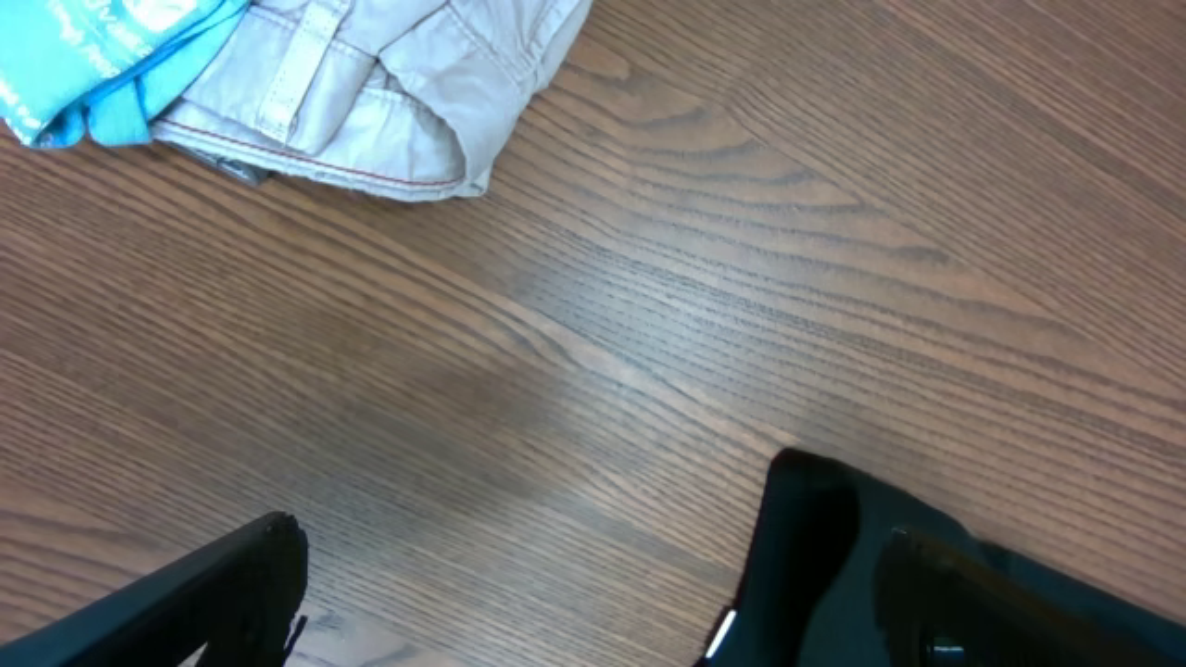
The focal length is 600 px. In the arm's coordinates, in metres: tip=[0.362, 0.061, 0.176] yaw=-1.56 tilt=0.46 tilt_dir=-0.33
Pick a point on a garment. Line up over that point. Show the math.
Garment: pixel (364, 93)
Going straight down, the gripper lands at: (528, 397)
Gap right in the picture ≈ -0.062 m
Gap up in the picture ≈ 0.117 m
Picture right, in the arm's axes = (cos(yaw), sin(yaw)) = (cos(-1.56), sin(-1.56)) = (0.011, -1.000)
Picture up, in the arm's axes = (-sin(yaw), cos(yaw)) = (1.000, 0.011)
Move = gap right × picture right + gap up × picture up = -0.062 × (0.011, -1.000) + 0.117 × (1.000, 0.011) = (0.116, 0.063) m
Goal = tip + move = (0.362, 0.061) + (0.116, 0.063) = (0.478, 0.124) m
Length of the move = √(0.116² + 0.063²) = 0.132 m
Lined up already (within 0.02 m)? 0.132 ≥ 0.02, so no
